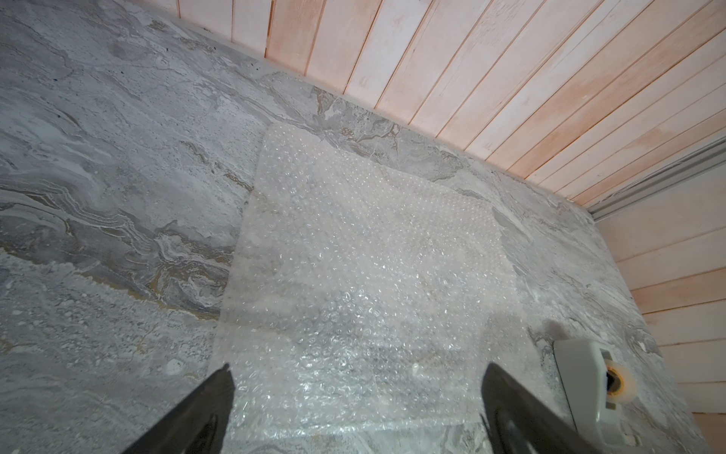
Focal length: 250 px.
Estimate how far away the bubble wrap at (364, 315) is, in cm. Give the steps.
Physical size ≈ 30.9 cm
Edge pixels: (332, 432), (403, 173)
Apparent size = √((403 - 332)² + (432 - 173)²) = 269 px
Distance = focal length × physical size / apparent size = 250 × 30.9 / 269 = 28.7 cm
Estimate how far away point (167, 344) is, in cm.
18.7
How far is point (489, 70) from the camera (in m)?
0.42
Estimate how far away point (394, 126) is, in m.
0.44
